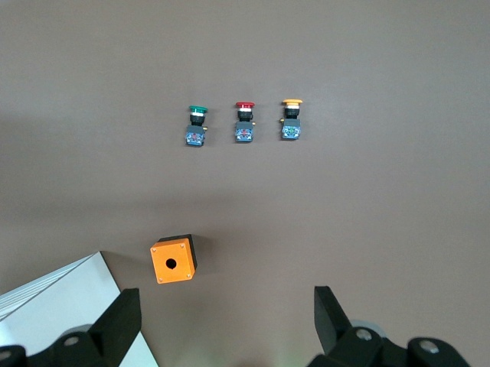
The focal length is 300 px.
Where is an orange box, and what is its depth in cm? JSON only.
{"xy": [172, 254], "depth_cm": 59.1}
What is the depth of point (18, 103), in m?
0.618
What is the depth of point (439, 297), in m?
0.653
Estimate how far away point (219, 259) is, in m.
0.654
